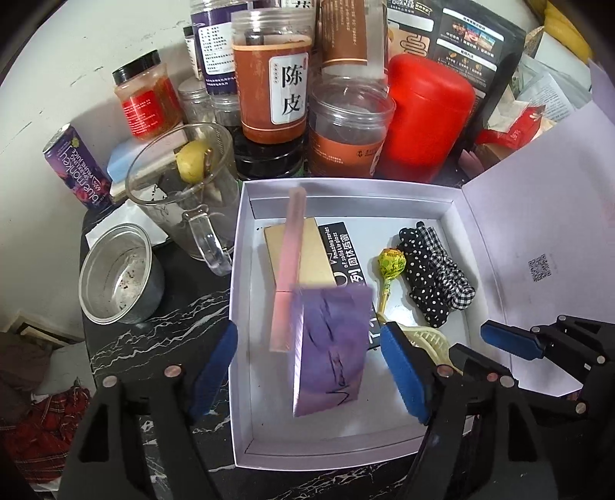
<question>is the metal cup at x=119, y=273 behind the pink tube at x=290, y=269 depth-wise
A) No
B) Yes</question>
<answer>B</answer>
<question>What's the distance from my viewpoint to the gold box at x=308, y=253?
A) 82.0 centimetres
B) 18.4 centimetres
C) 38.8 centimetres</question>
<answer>B</answer>
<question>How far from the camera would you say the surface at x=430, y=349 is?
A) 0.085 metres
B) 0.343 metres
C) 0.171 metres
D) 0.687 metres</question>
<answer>C</answer>
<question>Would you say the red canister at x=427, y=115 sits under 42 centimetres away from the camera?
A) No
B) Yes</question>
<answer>B</answer>
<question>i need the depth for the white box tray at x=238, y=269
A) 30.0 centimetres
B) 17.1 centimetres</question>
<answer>B</answer>
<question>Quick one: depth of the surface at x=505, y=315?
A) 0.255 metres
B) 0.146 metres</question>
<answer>B</answer>
